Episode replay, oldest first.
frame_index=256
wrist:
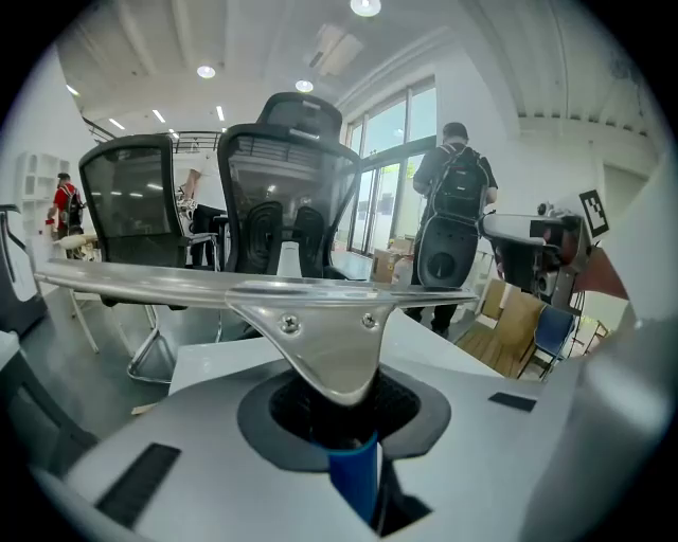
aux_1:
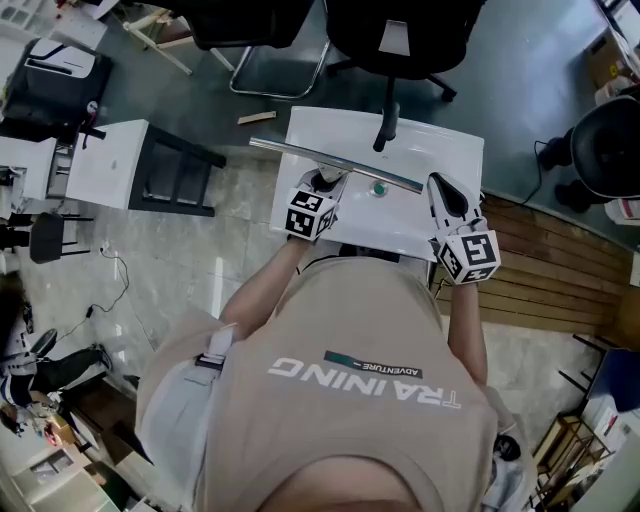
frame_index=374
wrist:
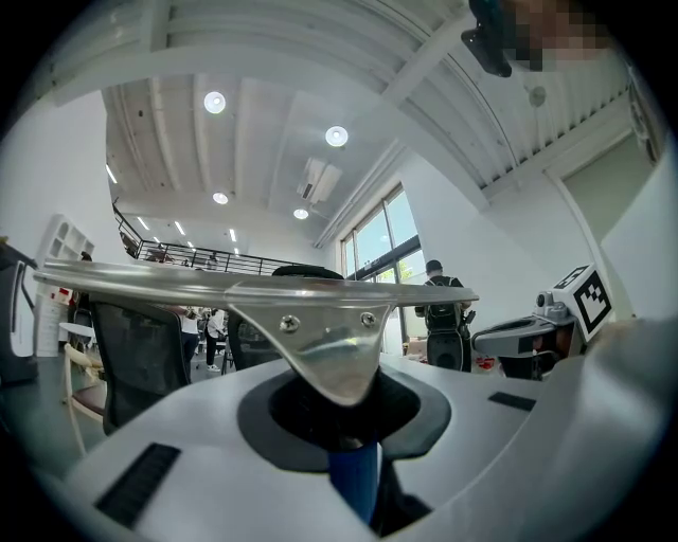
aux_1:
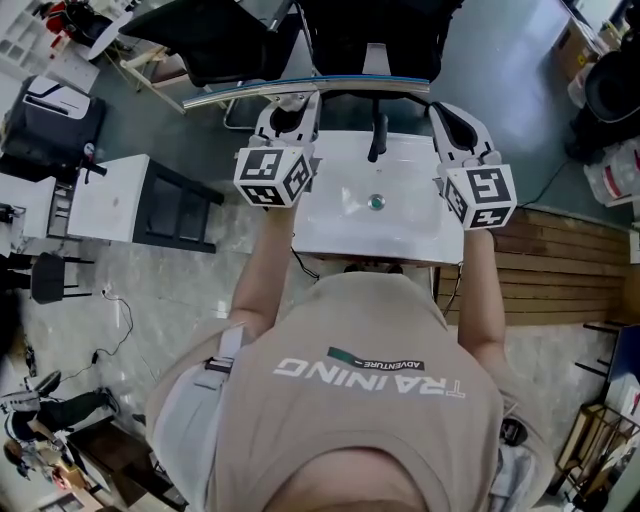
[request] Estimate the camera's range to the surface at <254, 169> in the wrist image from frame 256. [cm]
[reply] 43.5
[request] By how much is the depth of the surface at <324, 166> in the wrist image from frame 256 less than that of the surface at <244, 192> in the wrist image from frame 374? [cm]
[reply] 439.1
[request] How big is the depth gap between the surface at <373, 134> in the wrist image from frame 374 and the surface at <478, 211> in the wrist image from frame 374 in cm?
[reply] 138.7
